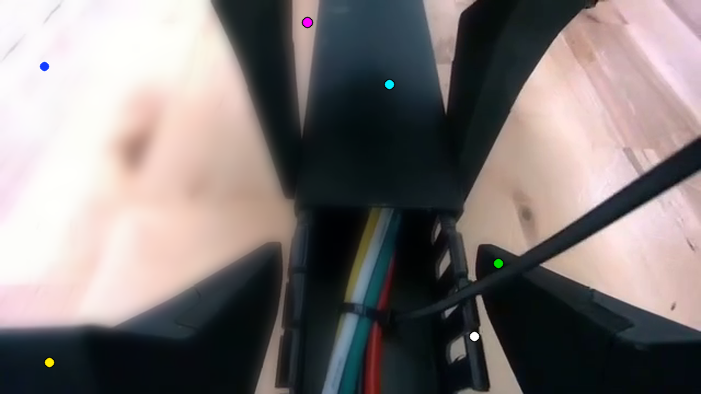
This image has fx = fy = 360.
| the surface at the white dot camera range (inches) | 3.5 |
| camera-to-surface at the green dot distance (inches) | 3.7 |
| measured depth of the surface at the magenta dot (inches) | 9.6 |
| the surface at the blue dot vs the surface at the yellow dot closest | surface at the yellow dot |
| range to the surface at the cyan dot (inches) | 5.2 |
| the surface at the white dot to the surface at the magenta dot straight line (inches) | 9.0 |
